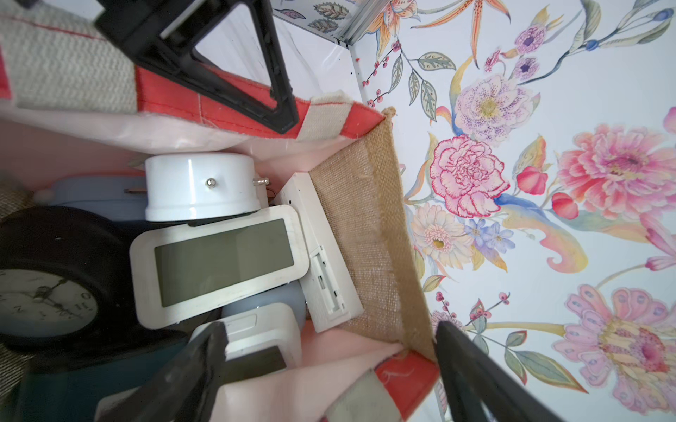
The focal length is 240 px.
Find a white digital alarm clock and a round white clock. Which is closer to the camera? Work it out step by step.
White digital alarm clock: pixel (220, 263), depth ≈ 20.0 cm
Round white clock: pixel (199, 185), depth ≈ 16.7 cm
Compare the depths: 16.7 < 20.0
Answer: round white clock
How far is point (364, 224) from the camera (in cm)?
21.2
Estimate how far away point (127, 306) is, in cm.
18.3
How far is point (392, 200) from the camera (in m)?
0.181
